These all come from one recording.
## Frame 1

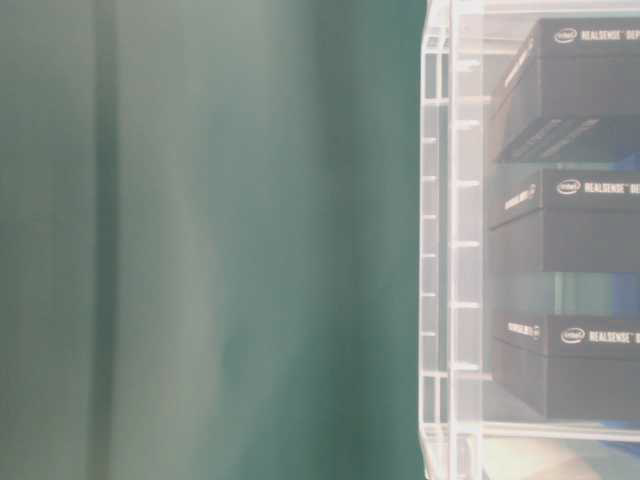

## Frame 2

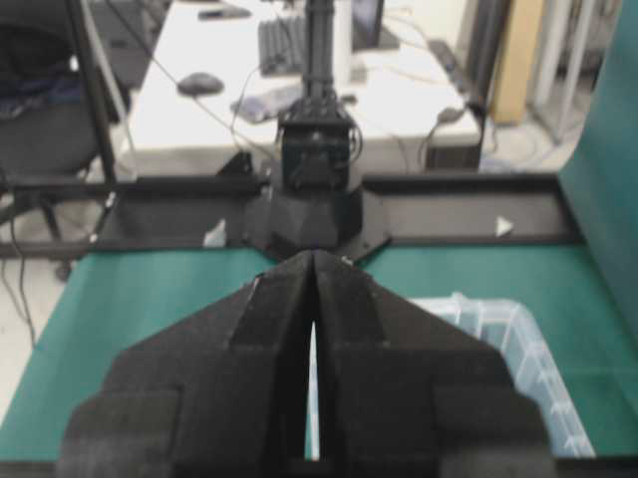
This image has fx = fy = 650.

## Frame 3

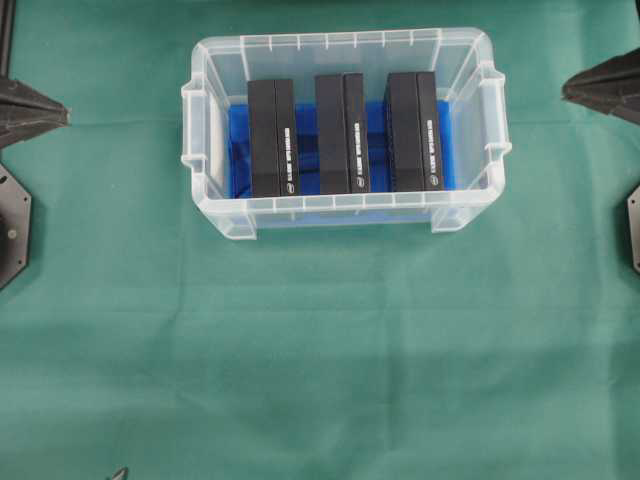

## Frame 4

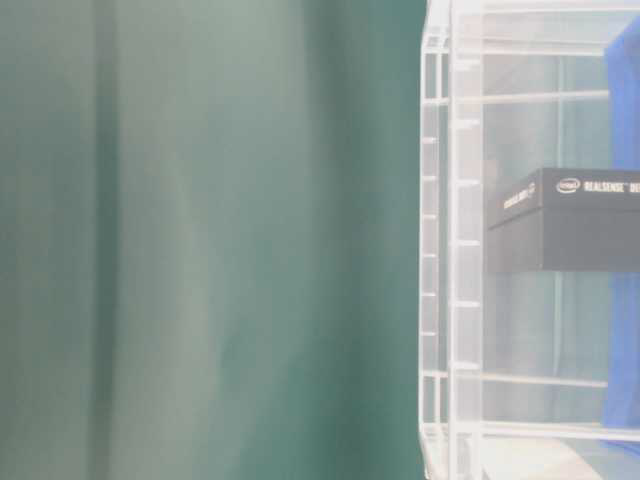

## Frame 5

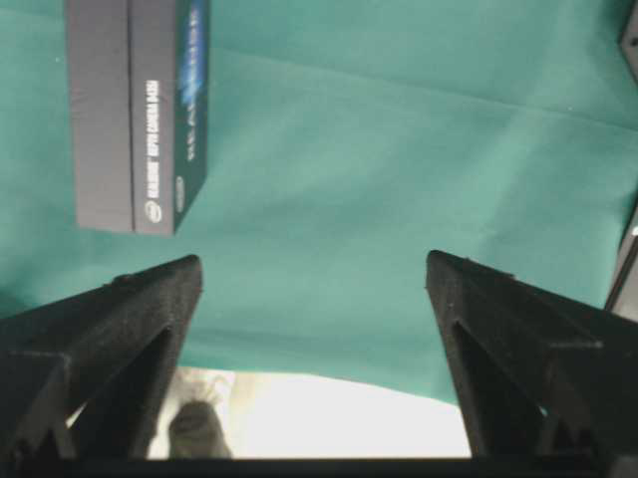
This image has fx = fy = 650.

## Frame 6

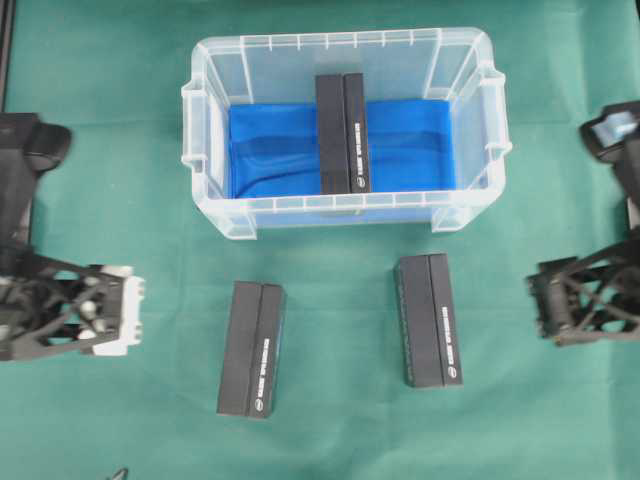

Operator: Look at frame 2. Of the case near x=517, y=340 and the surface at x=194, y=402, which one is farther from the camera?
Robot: The case near x=517, y=340
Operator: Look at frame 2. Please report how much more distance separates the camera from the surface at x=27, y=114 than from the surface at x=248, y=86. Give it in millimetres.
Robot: 601 millimeters
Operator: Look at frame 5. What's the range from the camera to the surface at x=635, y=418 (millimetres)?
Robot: 78 millimeters
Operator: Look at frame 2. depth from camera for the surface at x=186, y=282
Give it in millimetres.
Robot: 833 millimeters
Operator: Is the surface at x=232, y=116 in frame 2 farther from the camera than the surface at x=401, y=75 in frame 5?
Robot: Yes
